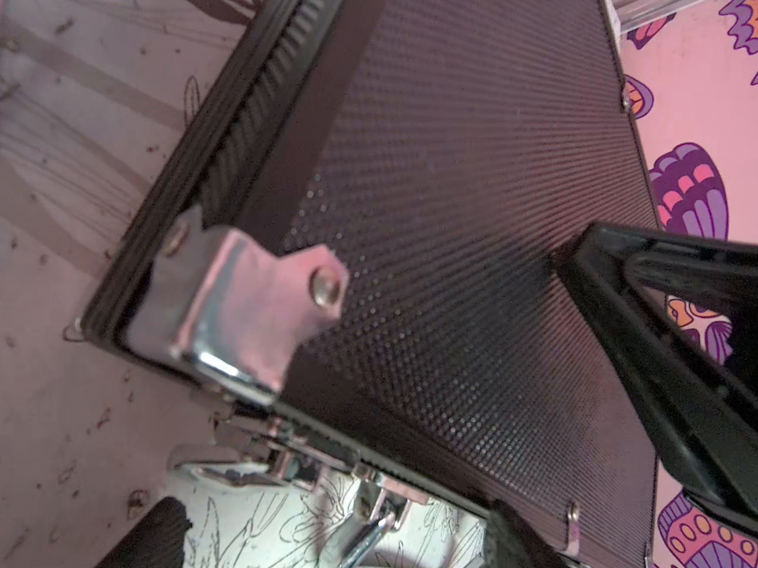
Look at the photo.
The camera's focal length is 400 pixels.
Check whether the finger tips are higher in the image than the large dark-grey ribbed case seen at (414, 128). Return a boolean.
false

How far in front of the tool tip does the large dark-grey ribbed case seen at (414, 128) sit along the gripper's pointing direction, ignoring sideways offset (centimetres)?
2 cm

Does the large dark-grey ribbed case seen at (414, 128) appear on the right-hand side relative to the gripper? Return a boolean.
true

